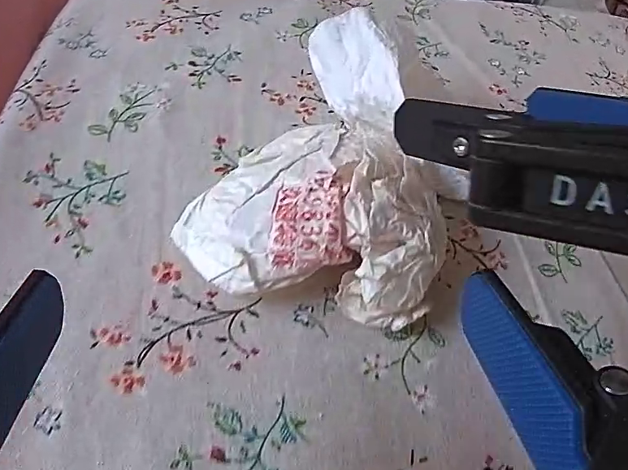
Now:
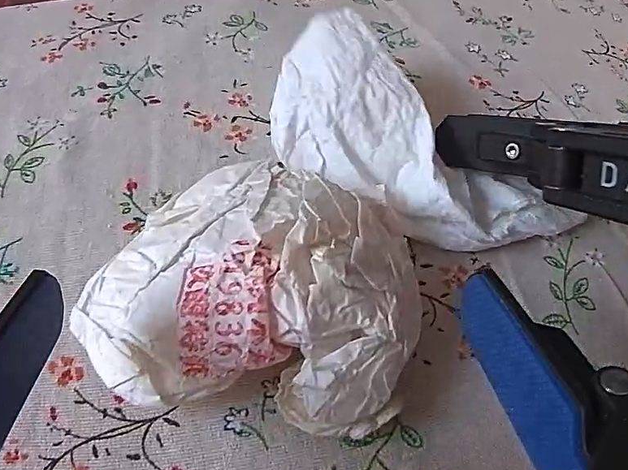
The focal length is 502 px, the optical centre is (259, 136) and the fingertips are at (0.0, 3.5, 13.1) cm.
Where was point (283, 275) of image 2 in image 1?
[352, 195]
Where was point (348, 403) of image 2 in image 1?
[394, 294]
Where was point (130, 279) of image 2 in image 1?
[228, 200]
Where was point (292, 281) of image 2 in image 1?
[359, 198]
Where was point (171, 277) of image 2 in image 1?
[265, 196]
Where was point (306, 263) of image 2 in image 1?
[368, 188]
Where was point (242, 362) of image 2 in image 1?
[319, 256]
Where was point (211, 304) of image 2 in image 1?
[299, 213]
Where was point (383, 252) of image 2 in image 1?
[421, 191]
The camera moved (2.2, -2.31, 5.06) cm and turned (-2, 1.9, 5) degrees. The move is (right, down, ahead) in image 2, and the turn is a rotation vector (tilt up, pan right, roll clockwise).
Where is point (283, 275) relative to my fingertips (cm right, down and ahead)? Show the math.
Same point in image 1: (352, 195)
Lens distortion: small
With the camera's turn undone = (352, 195) rotated by (2, -1.9, -5) degrees = (339, 170)
Shift in y = 170 - 275 = -105 px
Pixels from centre = 170 - 136 = 34 px
Depth = (focal length · move down - pixels from centre · move ahead) / shift = (502 · (-2.31) - 34 · 5.06) / (-105) = (-1159.62 - 172.04) / (-105) = -1331.66 / (-105) = 12.7 cm
Right of the camera = (x - centre x) · depth / focal length = (283 - 259) · 12.7 / 502 = 0.6 cm
Down from the camera = (y - centre y) · depth / focal length = (275 - 136) · 12.7 / 502 = 3.5 cm
Offset = (right, down, depth) - fingertips = (0.6, 3.5, 12.7) - (0.0, 3.5, 13.1) = (0.6, 0.0, -0.4) cm
Between the fingers? yes
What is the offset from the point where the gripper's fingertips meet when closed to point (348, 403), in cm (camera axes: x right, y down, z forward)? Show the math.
Same point in image 1: (394, 294)
Lens distortion: too large to triangulate
Depth ≈ 11.1 cm
Right of the camera ≈ 2.2 cm
Down from the camera ≈ 6.7 cm
Offset = (right, down, depth) - fingertips = (2.2, 6.7, 11.1) - (0.0, 3.5, 13.1) = (2.2, 3.2, -2.0) cm
Between the fingers? no
